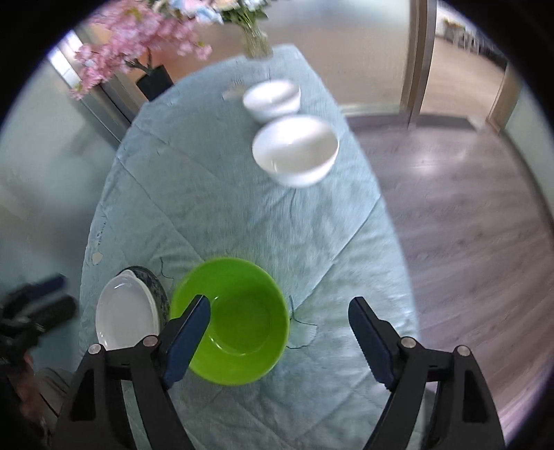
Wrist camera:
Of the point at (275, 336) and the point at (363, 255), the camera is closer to the point at (275, 336).
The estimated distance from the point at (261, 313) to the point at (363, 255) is 130 millimetres.
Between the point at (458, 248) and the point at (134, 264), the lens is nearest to the point at (134, 264).
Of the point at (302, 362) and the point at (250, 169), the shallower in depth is the point at (302, 362).
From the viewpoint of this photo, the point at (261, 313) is 221 millimetres away.
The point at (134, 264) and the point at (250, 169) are 251 millimetres apart.
